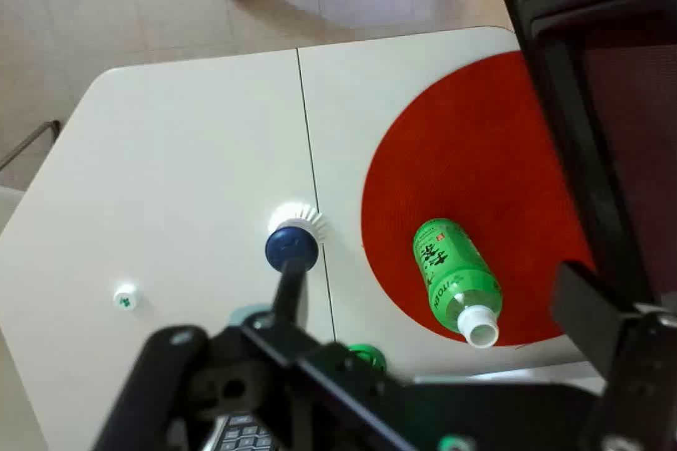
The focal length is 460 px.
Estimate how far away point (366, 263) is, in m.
0.575
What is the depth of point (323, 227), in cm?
56.1
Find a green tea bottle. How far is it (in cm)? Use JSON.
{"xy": [462, 287], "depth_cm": 40.1}
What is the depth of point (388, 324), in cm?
60.2
